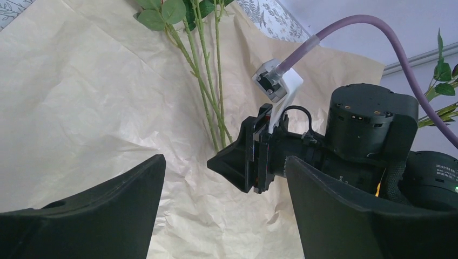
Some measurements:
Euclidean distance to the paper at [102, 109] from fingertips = 208 mm
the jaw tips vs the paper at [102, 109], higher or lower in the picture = lower
